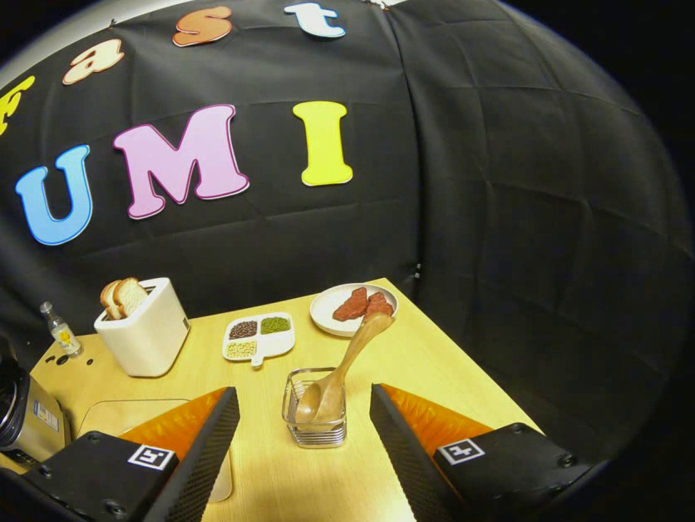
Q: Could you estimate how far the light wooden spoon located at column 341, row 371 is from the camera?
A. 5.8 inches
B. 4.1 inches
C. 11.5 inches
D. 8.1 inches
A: C
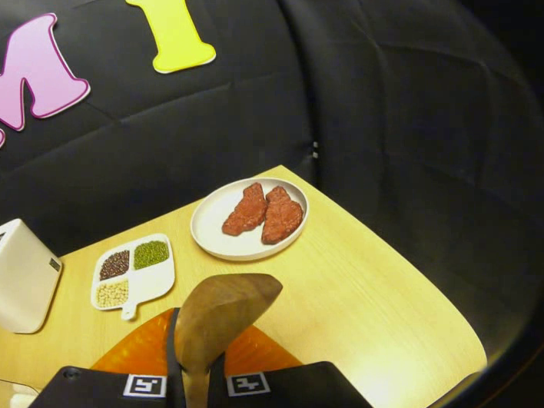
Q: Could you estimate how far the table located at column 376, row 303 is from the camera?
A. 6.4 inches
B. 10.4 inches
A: B
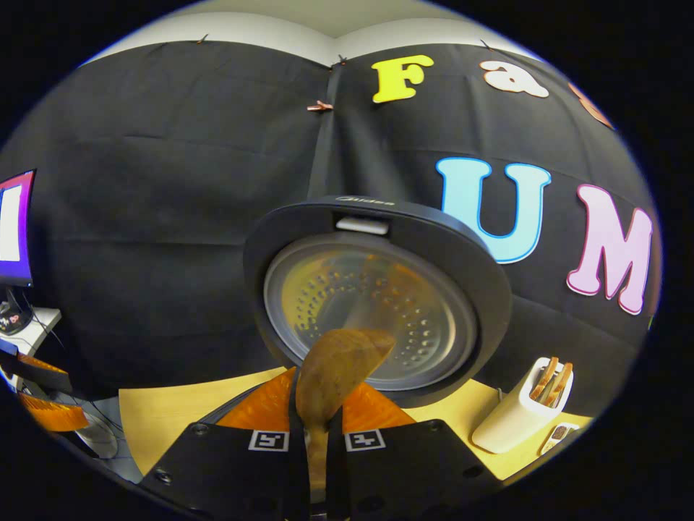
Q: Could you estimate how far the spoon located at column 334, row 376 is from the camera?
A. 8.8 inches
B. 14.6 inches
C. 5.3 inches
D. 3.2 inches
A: D
